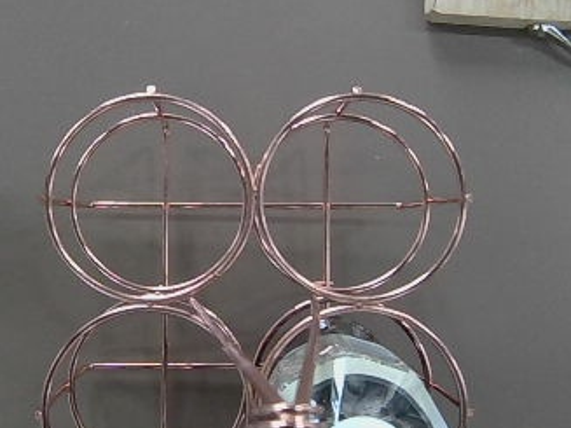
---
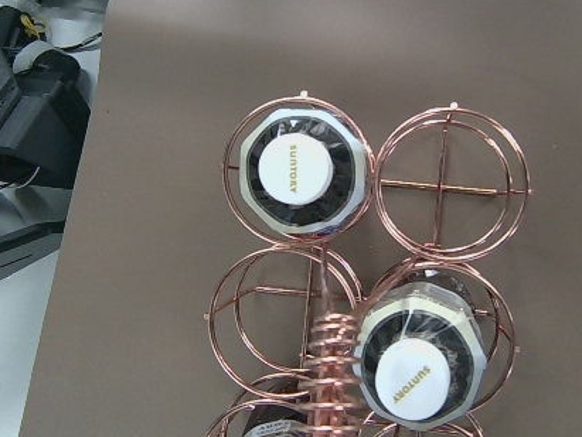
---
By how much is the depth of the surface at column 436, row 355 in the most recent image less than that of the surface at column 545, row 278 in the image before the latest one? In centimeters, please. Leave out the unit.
18.3
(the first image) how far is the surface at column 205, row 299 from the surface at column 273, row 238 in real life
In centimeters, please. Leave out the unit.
5.2
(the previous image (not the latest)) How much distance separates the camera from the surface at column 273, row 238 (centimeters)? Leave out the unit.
46.4
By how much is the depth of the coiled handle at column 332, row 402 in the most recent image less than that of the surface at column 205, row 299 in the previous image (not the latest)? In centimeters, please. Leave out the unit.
11.6
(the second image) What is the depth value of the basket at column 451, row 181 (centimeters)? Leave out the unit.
47.5
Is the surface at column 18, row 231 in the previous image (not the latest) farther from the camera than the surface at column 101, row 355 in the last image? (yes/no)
no
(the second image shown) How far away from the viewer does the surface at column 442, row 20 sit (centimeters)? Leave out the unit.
47.2
